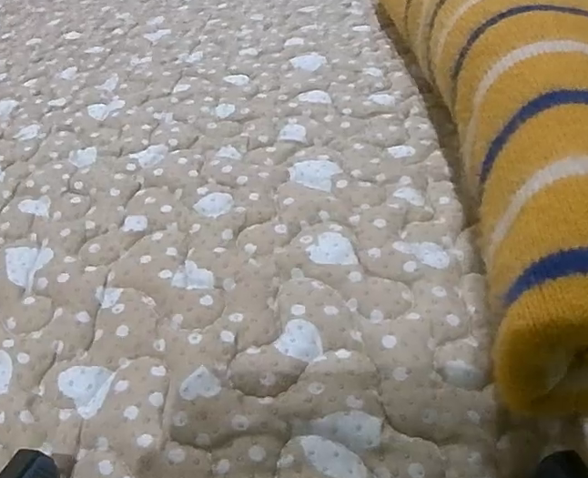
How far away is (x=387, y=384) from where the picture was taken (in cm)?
12.0

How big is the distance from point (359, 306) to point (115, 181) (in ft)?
0.320

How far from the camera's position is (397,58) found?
0.875 ft

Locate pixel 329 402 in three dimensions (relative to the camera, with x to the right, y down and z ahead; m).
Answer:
(0.008, 0.035, 0.116)

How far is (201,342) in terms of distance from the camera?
13.1 centimetres

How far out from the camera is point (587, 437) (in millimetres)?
106

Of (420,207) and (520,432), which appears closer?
(520,432)

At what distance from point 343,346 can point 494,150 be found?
59 mm

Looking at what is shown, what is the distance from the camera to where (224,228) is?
0.165m

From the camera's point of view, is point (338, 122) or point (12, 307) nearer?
point (12, 307)

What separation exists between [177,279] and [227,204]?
0.117 ft

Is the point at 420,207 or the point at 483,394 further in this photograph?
the point at 420,207

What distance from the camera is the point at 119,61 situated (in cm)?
27.7

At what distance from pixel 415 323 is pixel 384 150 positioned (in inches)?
3.33

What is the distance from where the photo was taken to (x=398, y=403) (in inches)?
4.58

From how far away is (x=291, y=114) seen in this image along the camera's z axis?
22.3 cm

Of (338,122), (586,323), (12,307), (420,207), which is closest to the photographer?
(586,323)

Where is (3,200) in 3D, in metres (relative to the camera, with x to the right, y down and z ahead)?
(-0.103, -0.016, 0.181)

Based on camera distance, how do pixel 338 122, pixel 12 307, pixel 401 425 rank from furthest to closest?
1. pixel 338 122
2. pixel 12 307
3. pixel 401 425

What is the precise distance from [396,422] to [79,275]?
9.5 cm

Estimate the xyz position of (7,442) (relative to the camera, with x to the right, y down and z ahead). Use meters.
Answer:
(-0.064, 0.044, 0.107)

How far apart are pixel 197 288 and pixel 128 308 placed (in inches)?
0.74

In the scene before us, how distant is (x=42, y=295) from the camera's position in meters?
0.145
